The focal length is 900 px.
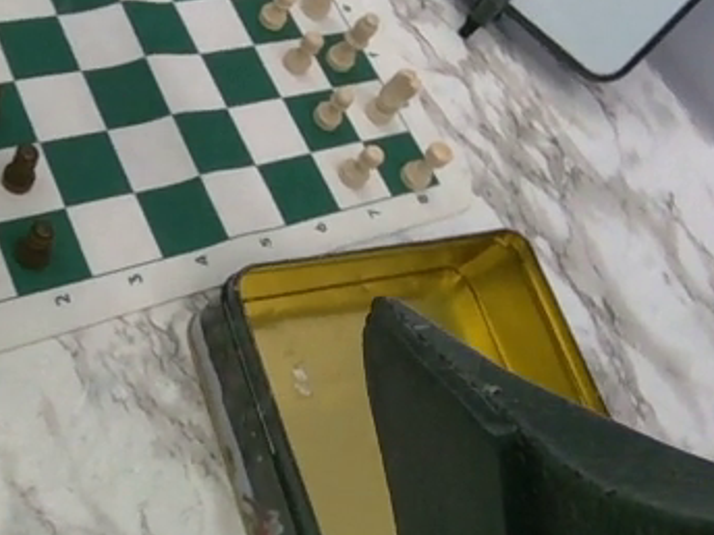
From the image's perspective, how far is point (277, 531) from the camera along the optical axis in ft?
1.215

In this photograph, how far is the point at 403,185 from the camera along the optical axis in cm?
52.3

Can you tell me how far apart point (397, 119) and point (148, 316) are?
0.693 feet

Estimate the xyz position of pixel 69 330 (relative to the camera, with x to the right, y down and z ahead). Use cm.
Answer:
(-12.7, 2.9, 38.6)

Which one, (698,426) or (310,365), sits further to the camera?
(698,426)

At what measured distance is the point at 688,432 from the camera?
0.553 meters

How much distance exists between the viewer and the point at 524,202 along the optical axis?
0.570 metres

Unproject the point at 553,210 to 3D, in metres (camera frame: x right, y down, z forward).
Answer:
(0.115, -0.036, 0.578)

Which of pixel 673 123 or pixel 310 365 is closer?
pixel 310 365

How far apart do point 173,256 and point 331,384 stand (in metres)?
0.097

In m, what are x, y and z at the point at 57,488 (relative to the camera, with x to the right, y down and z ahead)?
(-0.122, 0.090, 0.357)

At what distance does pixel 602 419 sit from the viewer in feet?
0.322

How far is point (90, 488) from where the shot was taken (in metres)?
0.364

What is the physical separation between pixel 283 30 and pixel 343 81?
4.7 centimetres

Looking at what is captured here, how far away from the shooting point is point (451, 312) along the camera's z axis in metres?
0.498

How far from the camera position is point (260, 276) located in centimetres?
39.8

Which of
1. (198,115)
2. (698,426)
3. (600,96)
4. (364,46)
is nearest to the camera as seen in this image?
(198,115)

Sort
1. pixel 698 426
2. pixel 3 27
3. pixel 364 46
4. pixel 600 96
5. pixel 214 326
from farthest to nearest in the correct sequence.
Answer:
pixel 600 96 > pixel 698 426 > pixel 364 46 > pixel 3 27 > pixel 214 326

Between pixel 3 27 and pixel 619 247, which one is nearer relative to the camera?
pixel 3 27

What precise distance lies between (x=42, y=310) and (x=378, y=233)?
192 millimetres

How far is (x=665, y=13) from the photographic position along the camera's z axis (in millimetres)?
601

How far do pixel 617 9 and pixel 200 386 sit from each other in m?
0.374

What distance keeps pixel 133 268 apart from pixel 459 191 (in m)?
0.213
